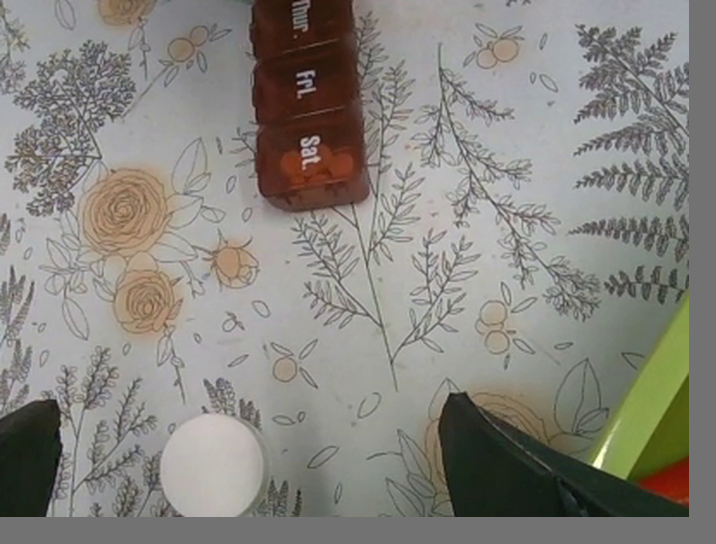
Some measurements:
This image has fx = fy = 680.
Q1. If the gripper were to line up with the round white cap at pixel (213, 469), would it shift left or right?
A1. Left.

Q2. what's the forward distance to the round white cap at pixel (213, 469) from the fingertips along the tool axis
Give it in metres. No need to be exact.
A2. 0.03 meters.

